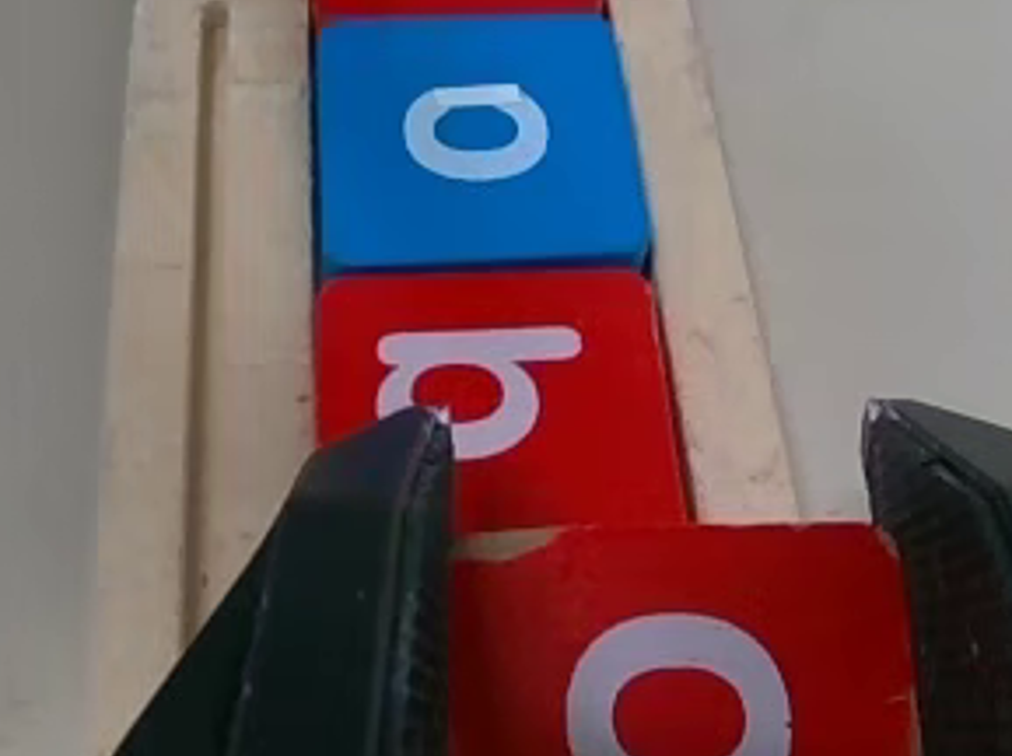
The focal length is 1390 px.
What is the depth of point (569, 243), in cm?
12.5
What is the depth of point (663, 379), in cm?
11.9
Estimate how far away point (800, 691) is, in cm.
8.8
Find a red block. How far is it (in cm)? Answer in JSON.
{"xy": [541, 362], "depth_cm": 11.8}
